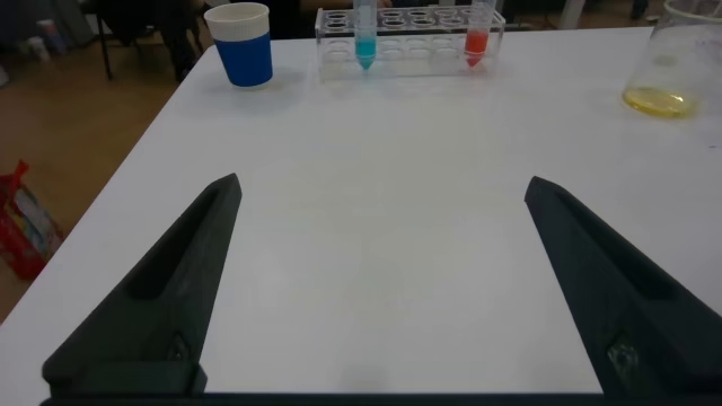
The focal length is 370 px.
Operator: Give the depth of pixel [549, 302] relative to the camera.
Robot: 246 millimetres
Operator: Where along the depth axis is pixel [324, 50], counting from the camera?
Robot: 532 millimetres
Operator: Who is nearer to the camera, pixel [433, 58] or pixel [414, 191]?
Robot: pixel [414, 191]
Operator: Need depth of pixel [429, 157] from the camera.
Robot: 367 millimetres
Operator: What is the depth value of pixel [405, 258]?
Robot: 276 millimetres
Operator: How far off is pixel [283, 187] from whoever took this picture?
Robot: 339 millimetres
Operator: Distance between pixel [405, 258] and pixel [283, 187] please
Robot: 134 millimetres
